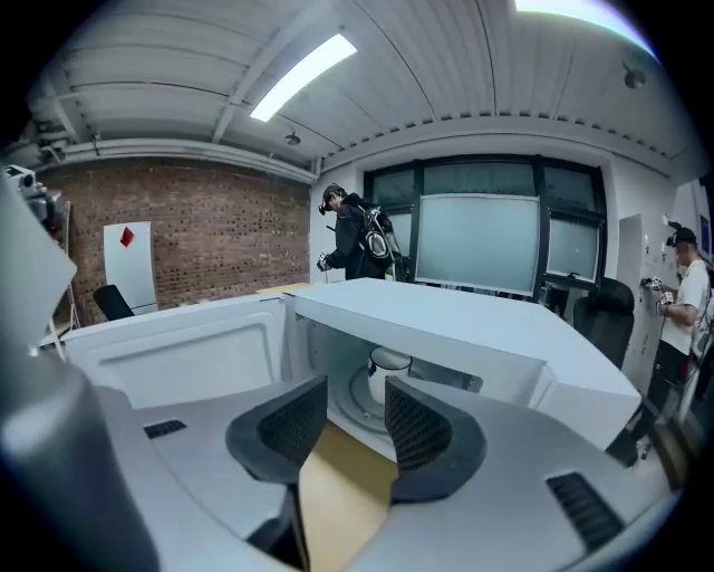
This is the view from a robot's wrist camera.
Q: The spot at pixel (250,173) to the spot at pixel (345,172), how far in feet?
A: 5.1
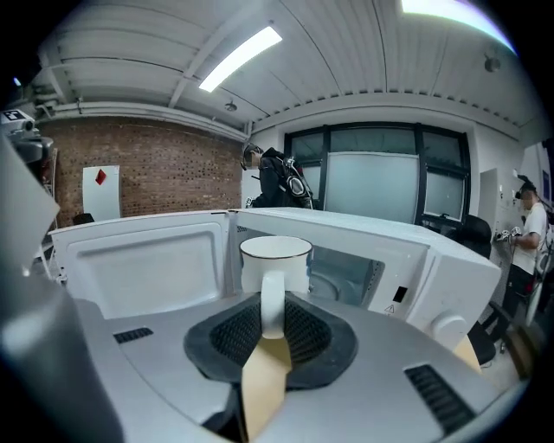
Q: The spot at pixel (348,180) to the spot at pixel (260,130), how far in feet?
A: 7.3
